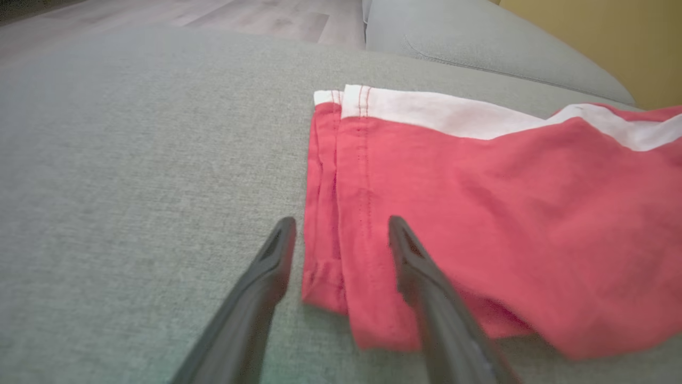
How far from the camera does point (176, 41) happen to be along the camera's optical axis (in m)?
0.26

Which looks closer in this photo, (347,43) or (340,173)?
(340,173)

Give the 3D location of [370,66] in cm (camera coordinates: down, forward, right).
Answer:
(-14.0, 26.2, 2.9)

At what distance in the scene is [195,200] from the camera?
0.406 feet

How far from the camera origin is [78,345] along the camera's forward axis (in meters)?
0.08

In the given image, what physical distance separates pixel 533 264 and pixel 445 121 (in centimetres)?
10.6

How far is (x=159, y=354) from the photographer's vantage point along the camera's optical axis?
0.283 ft

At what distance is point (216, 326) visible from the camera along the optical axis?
0.06 metres

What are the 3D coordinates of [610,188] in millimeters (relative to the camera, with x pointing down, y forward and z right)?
(-9, 139, 151)

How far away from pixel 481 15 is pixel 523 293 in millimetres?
894

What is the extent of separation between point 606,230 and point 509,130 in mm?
85

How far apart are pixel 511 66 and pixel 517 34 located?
19.3 cm

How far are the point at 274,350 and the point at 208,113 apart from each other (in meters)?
0.15

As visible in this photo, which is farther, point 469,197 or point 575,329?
point 469,197

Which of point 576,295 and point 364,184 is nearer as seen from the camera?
point 576,295

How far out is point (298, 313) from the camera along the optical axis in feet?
0.33

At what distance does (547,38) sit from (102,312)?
100.5 cm

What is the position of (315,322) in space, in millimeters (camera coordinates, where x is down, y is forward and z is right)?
(45, 98, -10)

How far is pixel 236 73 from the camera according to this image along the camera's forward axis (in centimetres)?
21.2

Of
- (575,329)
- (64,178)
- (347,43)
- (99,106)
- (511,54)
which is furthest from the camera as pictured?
(347,43)

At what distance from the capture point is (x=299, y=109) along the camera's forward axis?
0.18 meters

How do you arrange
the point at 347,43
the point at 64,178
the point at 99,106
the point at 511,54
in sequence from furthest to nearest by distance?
the point at 347,43 > the point at 511,54 > the point at 99,106 > the point at 64,178

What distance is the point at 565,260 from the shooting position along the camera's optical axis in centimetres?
10.4
